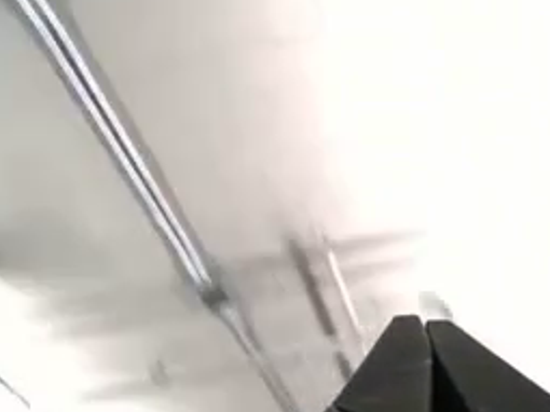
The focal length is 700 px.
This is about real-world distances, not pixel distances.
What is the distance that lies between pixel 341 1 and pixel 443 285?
4.375 feet

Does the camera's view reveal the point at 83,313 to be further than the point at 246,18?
Yes

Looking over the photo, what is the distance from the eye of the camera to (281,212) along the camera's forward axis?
8.484 feet

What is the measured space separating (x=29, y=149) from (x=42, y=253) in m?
0.54

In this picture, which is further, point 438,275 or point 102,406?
point 102,406

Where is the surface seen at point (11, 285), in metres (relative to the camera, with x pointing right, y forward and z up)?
(-1.058, 2.981, -0.330)

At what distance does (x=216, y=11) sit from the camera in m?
2.03

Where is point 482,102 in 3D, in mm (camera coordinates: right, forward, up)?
(652, 2144, 324)

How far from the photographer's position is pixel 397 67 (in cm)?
209.6

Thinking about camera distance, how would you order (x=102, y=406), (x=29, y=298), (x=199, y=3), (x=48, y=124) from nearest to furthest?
(x=199, y=3)
(x=48, y=124)
(x=29, y=298)
(x=102, y=406)

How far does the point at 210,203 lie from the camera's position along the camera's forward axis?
2.59 m

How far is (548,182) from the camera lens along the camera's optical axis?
234.7cm

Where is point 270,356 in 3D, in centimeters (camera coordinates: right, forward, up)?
(-1.2, 323.6, -70.1)

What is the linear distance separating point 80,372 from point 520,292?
205.6 cm

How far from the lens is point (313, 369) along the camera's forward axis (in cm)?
328.1

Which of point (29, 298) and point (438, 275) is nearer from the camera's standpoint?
point (438, 275)

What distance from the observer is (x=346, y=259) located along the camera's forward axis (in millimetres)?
2718

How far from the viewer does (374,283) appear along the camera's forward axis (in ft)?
9.34

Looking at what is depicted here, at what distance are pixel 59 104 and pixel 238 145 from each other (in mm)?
568

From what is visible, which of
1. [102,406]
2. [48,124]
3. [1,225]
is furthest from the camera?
[102,406]

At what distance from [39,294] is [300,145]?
1.36m

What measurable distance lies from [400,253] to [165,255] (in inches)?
36.04

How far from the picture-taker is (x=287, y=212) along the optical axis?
258.3cm
